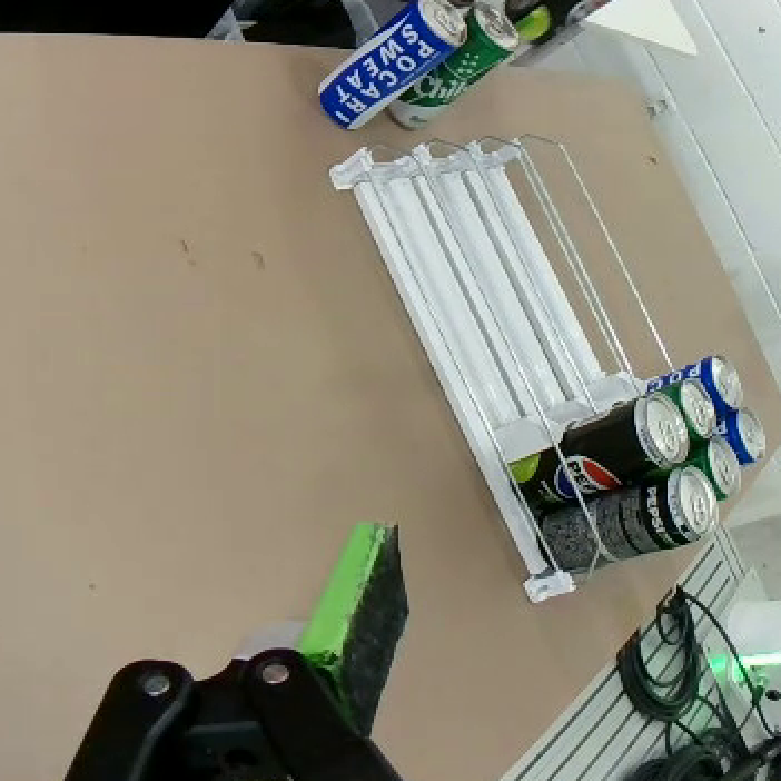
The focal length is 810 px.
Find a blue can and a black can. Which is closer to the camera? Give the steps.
Blue can: pixel (426, 30), depth ≈ 59.9 cm
Black can: pixel (639, 441), depth ≈ 54.3 cm
Depths: 54.3 < 59.9
Closer: black can
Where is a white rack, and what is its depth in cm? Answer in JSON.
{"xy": [515, 359], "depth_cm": 69.7}
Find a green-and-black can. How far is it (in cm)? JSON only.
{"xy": [490, 43], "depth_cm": 65.1}
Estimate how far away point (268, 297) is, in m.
0.536
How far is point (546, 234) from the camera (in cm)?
83.6
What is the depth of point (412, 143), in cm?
73.3
